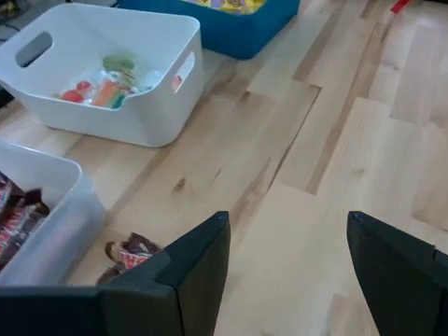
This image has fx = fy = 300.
Input: How far must the arm move sideways so the gripper is aligned with the blue tray near column 235, row 34? Use centimetres. Answer in a sentence.
Output: I'd say 4.6 centimetres to the left.
Input: depth of the blue tray near column 235, row 34
Use centimetres. Answer in a sentence.
Output: I'd say 39.0 centimetres.
Input: From the wrist camera's point of view, how high or low is the blue tray near column 235, row 34 relative to the gripper's aim? Use centimetres. Tell me briefly.
Output: 8.9 centimetres up relative to the gripper axis.
